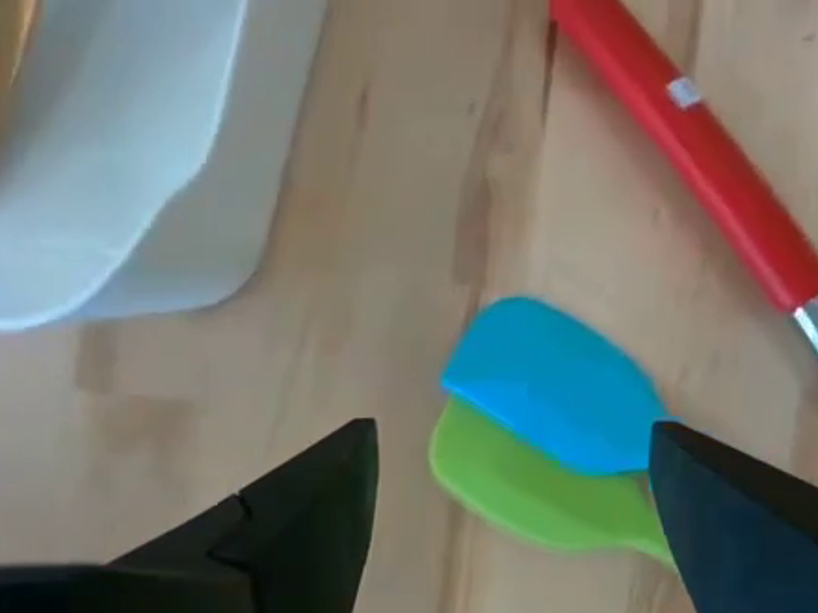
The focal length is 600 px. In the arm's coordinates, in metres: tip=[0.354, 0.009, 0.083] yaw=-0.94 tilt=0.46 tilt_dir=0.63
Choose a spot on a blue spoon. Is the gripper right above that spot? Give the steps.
Blue spoon: pixel (558, 383)
Where the gripper would land: (496, 430)
Error right in the image: about 0.018 m
Error up in the image: about 0.014 m
Image right, in the arm's axes = (cos(yaw), sin(yaw)) = (cos(-0.94), sin(-0.94)) = (0.590, -0.808)
Image up, in the arm's axes = (-sin(yaw), cos(yaw)) = (0.808, 0.590)
Move = error right * image right + error up * image up = 0.018 * (0.590, -0.808) + 0.014 * (0.808, 0.590) = (0.022, -0.006) m
New position = tip + move = (0.354, 0.009) + (0.022, -0.006) = (0.376, 0.003) m
Length of the move = sqrt(0.022^2 + (-0.006)^2) = 0.023 m
Lined up (within 0.02 m)? 0.023 >= 0.02, so no
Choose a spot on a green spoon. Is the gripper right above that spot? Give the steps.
Green spoon: pixel (530, 491)
Where the gripper would land: (496, 430)
Error right in the image: about 0.010 m
Error up in the image: about -0.017 m
Image right, in the arm's axes = (cos(yaw), sin(yaw)) = (cos(-0.94), sin(-0.94)) = (0.590, -0.808)
Image up, in the arm's axes = (-sin(yaw), cos(yaw)) = (0.808, 0.590)
Move = error right * image right + error up * image up = 0.010 * (0.590, -0.808) + (-0.017) * (0.808, 0.590) = (-0.008, -0.018) m
New position = tip + move = (0.354, 0.009) + (-0.008, -0.018) = (0.346, -0.009) m
Length of the move = sqrt((-0.008)^2 + (-0.018)^2) = 0.01970 m
Lined up (within 0.02 m)? 0.01970 < 0.02, so yes
